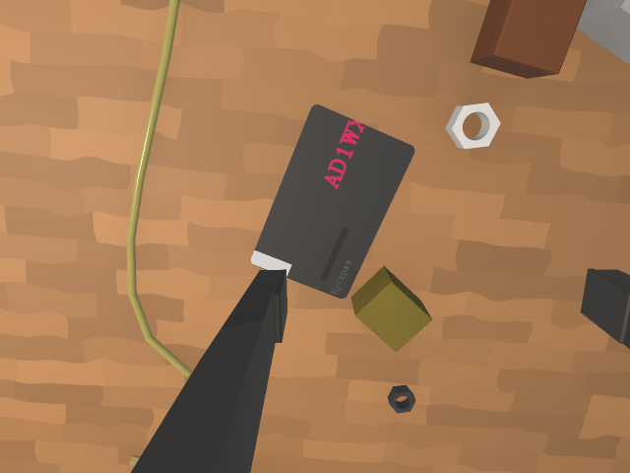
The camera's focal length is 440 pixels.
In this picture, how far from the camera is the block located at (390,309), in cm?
21.0
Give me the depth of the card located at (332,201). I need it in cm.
21.8
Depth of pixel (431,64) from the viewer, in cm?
20.2
